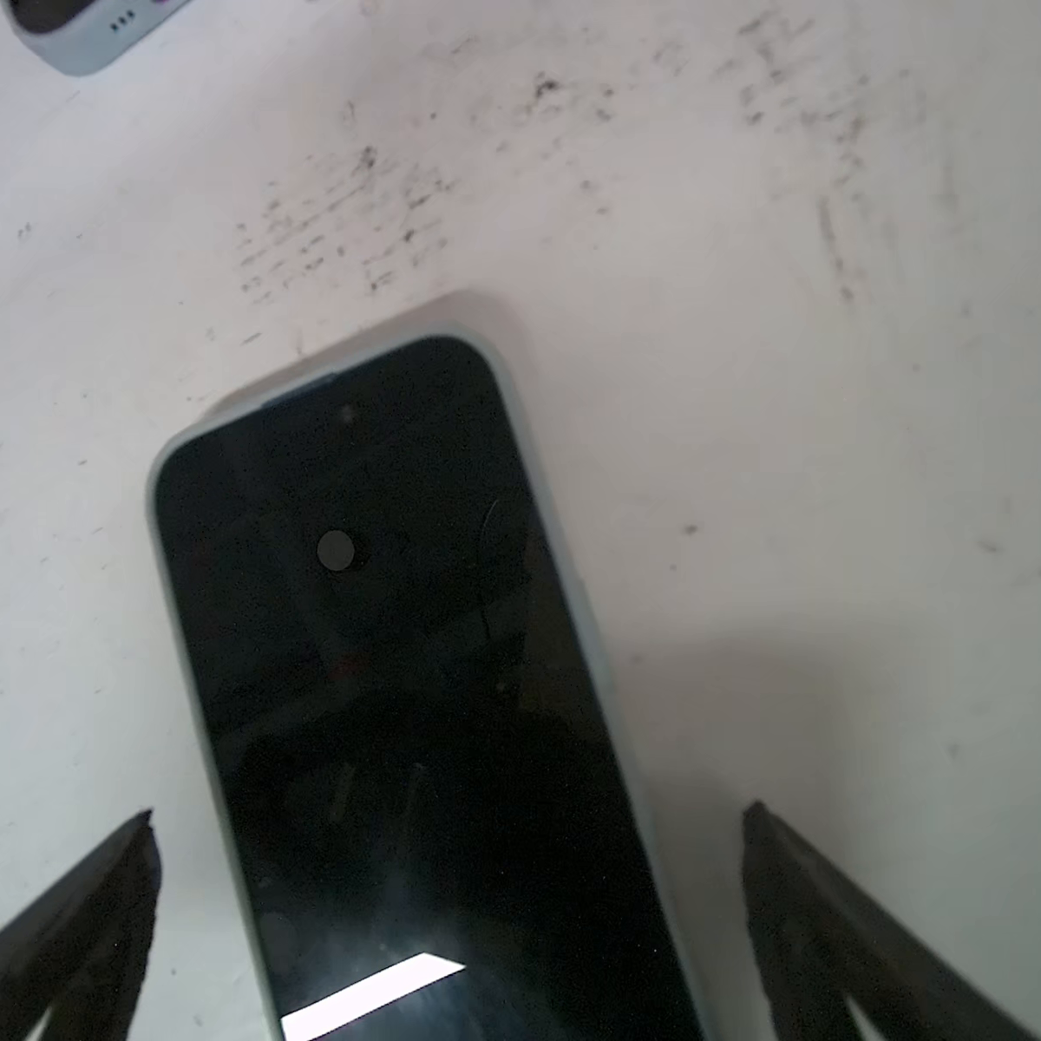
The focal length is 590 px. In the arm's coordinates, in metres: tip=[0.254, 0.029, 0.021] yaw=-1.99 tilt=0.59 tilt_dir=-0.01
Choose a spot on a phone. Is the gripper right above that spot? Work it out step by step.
Phone: at (451, 898)
Going straight down, the gripper lands at: (463, 829)
Error right in the image ≈ -0.001 m
Error up in the image ≈ -0.012 m
Image right, in the arm's axes = (cos(yaw), sin(yaw)) = (cos(-1.99), sin(-1.99)) = (-0.407, -0.913)
Image up, in the arm's axes = (-sin(yaw), cos(yaw)) = (0.913, -0.407)
Move = error right × image right + error up × image up = -0.001 × (-0.407, -0.913) + (-0.012) × (0.913, -0.407) = (-0.011, 0.006) m
New position = tip + move = (0.254, 0.029) + (-0.011, 0.006) = (0.243, 0.035) m
Length of the move = √((-0.011)² + 0.006²) = 0.013 m
Lined up (within 0.02 m)? 0.013 < 0.02, so yes
